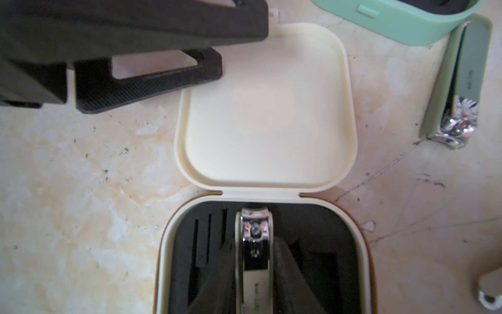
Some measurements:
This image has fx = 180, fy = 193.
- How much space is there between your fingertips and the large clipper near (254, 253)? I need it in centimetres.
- About 0.6 centimetres.
